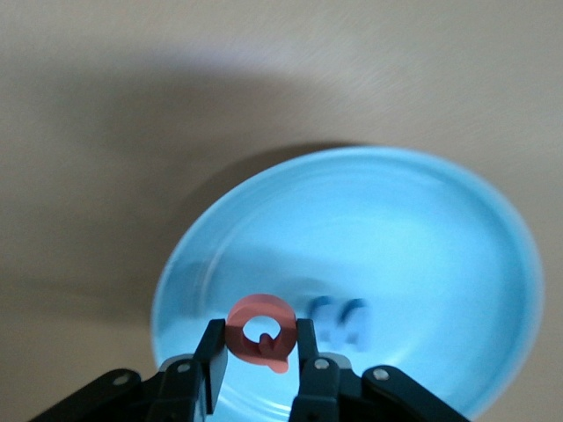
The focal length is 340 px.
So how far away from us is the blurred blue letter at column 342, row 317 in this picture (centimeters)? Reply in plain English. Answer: The blurred blue letter at column 342, row 317 appears at a camera distance of 18.7 centimeters.
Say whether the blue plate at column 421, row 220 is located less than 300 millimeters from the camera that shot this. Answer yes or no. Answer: Yes
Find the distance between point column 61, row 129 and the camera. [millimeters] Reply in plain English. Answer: The camera sees point column 61, row 129 at a depth of 154 millimeters.
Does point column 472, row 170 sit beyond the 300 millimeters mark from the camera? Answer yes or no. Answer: No
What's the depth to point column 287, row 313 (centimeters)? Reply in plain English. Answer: The camera is separated from point column 287, row 313 by 14.5 centimeters.
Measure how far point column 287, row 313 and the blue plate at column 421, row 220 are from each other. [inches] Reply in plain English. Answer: The vector from point column 287, row 313 to the blue plate at column 421, row 220 has a length of 3.3 inches.
